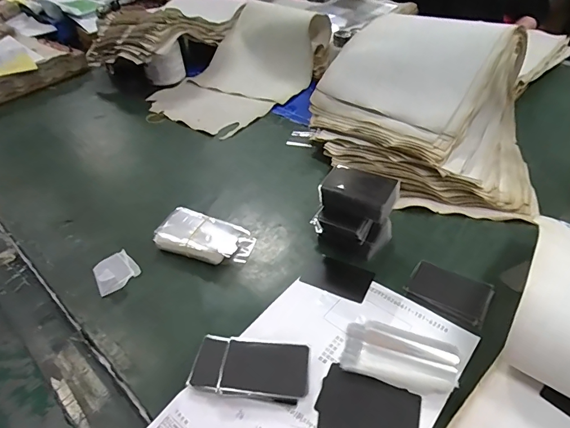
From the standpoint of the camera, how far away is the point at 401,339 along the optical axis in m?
0.432

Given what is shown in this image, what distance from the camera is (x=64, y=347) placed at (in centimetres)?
47.4

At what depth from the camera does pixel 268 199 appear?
2.120ft

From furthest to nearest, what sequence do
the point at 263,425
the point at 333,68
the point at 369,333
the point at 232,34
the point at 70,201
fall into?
1. the point at 232,34
2. the point at 333,68
3. the point at 70,201
4. the point at 369,333
5. the point at 263,425

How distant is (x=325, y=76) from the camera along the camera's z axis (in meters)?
0.755

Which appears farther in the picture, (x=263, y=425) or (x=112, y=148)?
(x=112, y=148)

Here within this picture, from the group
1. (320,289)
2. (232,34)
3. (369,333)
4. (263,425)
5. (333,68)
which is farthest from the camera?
(232,34)

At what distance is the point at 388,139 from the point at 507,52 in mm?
231

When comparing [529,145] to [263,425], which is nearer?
[263,425]

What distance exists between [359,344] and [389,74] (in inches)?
19.64

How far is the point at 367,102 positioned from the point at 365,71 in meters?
0.054

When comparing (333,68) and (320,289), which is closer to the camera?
(320,289)

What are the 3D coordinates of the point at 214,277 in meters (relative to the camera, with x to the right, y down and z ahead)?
(-0.093, 0.085, 0.535)

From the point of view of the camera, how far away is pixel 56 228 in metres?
0.630

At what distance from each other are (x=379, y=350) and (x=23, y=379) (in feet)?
4.332

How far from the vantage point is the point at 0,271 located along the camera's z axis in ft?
1.874

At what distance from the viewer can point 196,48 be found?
1088 millimetres

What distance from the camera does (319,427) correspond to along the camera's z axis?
1.247 ft

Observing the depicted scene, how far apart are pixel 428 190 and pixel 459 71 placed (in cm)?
24.8

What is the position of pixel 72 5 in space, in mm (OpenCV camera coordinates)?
(-695, -684, 1324)

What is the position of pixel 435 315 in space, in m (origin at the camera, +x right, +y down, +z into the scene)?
(0.172, 0.116, 0.464)

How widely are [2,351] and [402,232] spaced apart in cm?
144.3

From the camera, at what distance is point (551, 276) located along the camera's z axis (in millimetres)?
350
